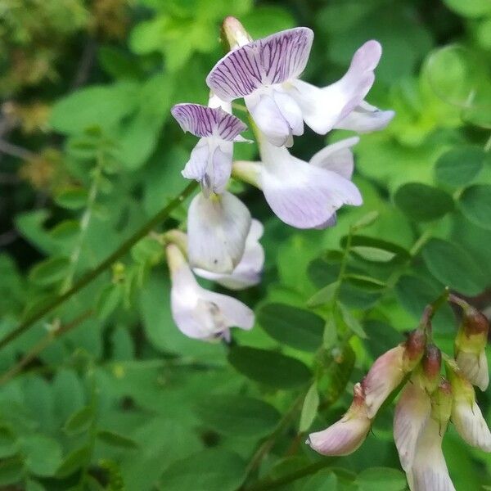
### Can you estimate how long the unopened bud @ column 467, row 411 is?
1.4cm

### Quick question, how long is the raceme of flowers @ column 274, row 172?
4.8cm

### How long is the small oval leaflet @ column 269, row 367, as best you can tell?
1.4cm

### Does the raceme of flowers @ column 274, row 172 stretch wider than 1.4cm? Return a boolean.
True

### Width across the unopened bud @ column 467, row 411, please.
0.4cm

